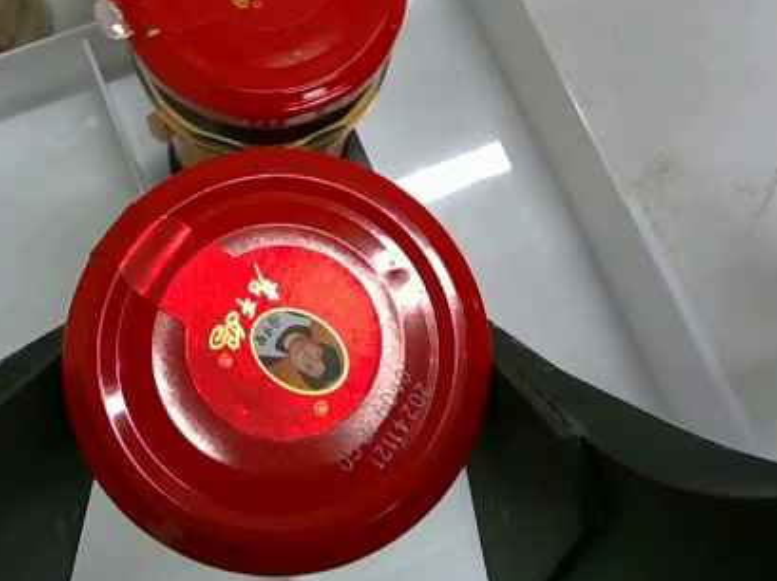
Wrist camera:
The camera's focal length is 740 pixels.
- Depth to the red-capped jar @ <278, 350>, please. Measure in cm.
= 10.9
- Estimate the red-capped jar @ <278, 350>'s real width, not how big it looks in the image. Measure in cm.
= 6.3
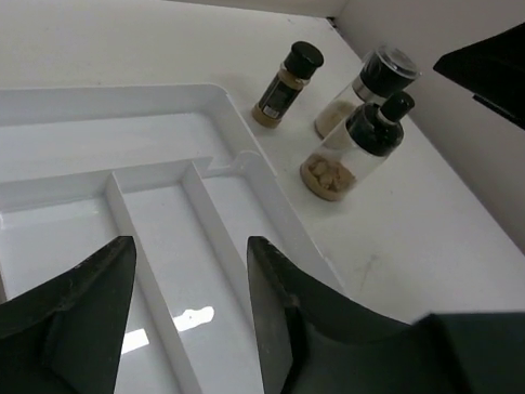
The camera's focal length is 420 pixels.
- Depth to the small condiment bottle @ <301, 63>, please. Measure in cm.
= 46.5
- Estimate the small condiment bottle @ <301, 63>'s real width, not how big it looks in the image. Measure in cm.
= 3.6
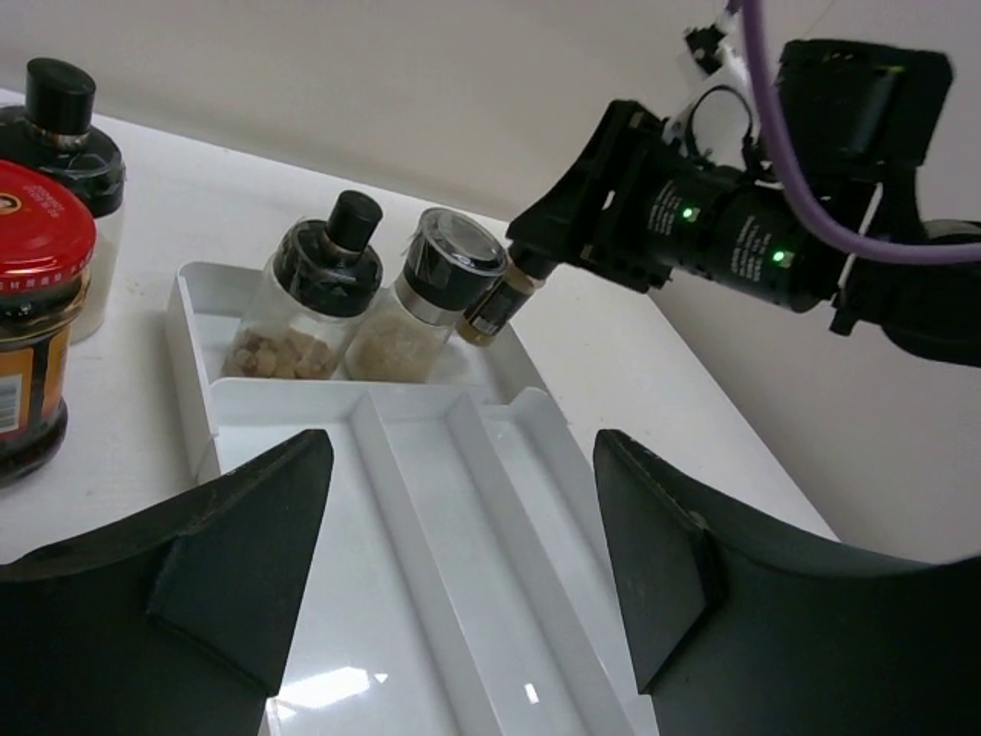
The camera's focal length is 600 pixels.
- Depth to the white tray @ <445, 629>, please. Measure in cm.
= 31.4
